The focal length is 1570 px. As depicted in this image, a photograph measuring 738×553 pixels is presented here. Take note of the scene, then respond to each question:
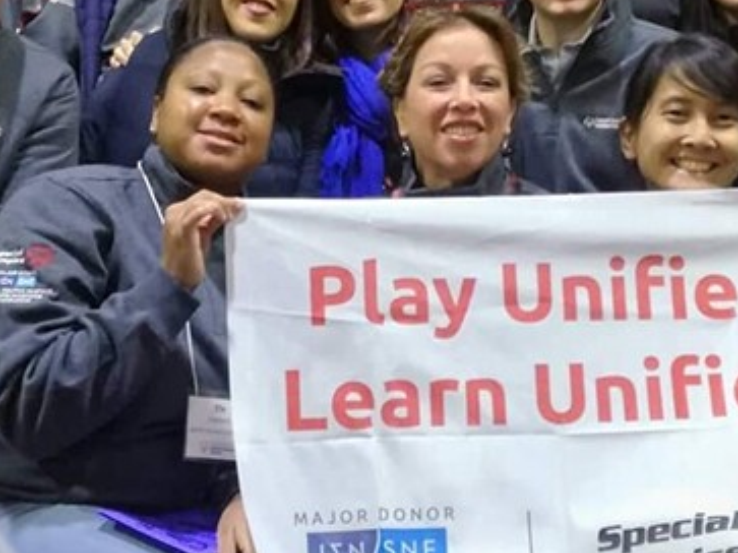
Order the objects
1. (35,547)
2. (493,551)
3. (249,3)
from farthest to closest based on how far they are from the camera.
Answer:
(249,3)
(493,551)
(35,547)

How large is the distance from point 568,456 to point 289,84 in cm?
103

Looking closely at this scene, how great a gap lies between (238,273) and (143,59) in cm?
96

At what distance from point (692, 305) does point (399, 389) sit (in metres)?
0.45

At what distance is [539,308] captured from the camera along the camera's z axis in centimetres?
217

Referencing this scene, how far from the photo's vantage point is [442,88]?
2.40 m

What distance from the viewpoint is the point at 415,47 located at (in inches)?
97.4

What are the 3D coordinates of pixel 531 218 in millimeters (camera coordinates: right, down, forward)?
(226, -81, 2188)

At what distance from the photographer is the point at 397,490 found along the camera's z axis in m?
2.07

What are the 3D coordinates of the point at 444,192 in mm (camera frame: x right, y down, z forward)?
(113, -127, 2363)

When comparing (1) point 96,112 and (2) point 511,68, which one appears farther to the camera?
(1) point 96,112

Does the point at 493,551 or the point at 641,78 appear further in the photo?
the point at 641,78

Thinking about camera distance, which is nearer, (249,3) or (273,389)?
(273,389)

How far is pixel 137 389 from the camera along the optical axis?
207cm

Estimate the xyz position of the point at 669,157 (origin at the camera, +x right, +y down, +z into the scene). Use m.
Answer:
(0.47, -0.18, 2.43)

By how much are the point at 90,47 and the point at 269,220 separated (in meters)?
1.34

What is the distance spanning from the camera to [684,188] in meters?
2.38

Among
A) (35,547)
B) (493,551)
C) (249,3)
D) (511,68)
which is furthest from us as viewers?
(249,3)

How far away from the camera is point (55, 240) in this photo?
7.00 feet

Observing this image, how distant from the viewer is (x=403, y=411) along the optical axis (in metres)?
2.10

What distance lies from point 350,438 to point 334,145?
0.79 m

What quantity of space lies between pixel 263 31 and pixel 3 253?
946 millimetres

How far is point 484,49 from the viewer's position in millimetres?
2430
